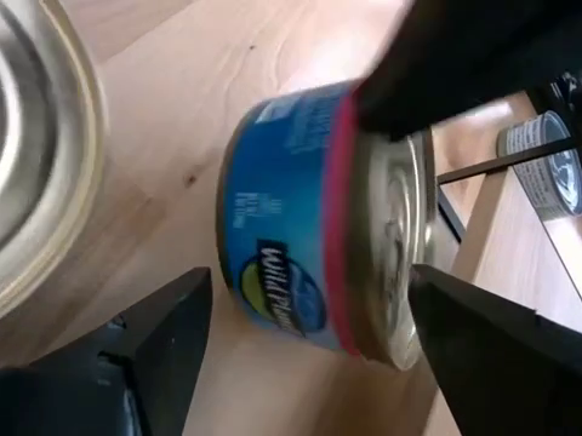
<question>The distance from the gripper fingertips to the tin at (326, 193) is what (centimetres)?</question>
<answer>3.1 centimetres.</answer>
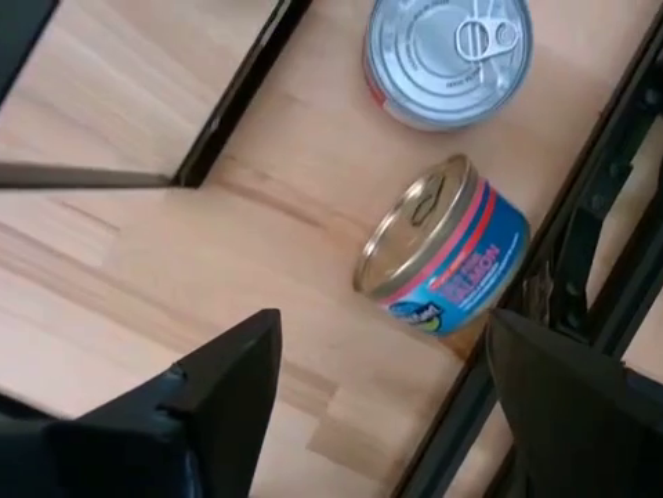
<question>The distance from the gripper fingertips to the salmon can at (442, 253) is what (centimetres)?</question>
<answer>9.5 centimetres.</answer>
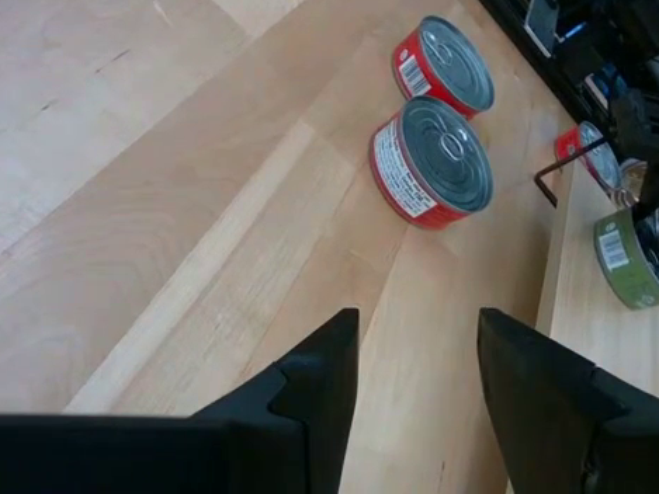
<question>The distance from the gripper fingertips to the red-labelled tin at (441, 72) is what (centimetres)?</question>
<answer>27.6 centimetres.</answer>
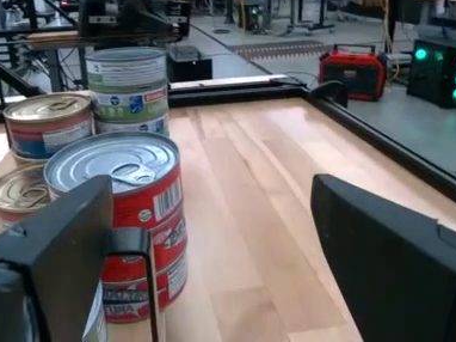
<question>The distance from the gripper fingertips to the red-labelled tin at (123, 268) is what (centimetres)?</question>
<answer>14.6 centimetres.</answer>
